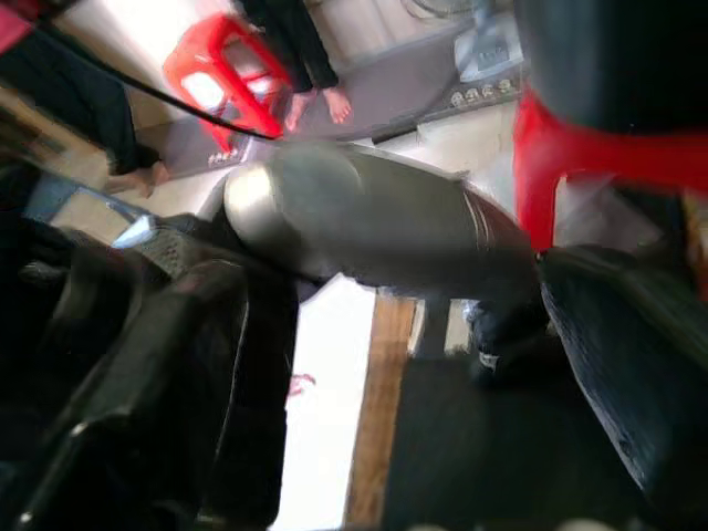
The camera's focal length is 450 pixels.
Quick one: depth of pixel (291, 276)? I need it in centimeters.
Depth: 25.7 centimeters.
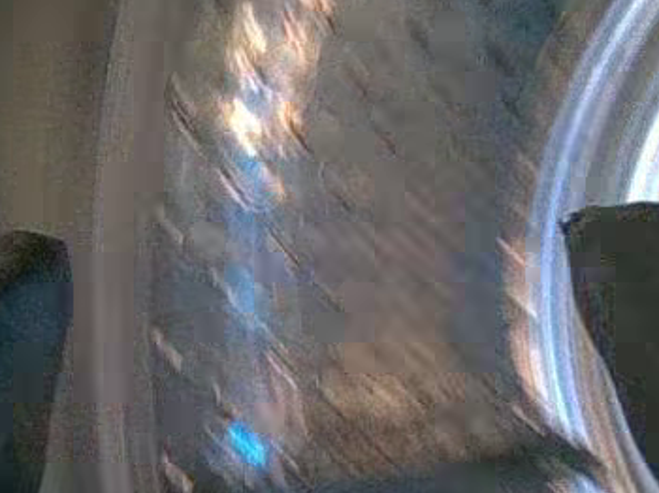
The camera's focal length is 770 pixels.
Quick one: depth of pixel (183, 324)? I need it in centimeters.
Depth: 33.6 centimeters.
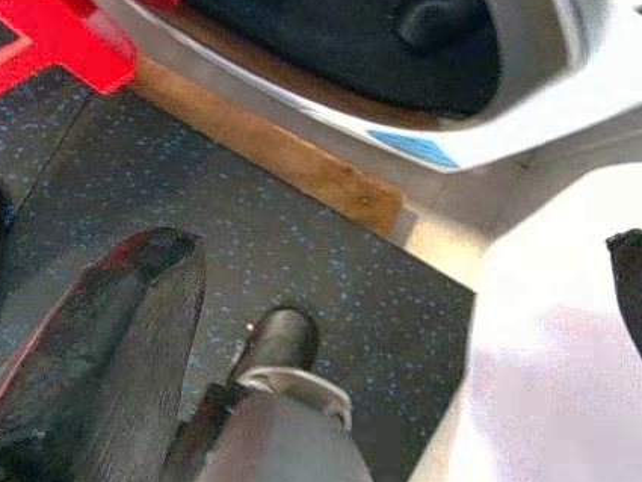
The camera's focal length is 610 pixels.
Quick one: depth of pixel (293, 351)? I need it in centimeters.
Depth: 61.6 centimeters.
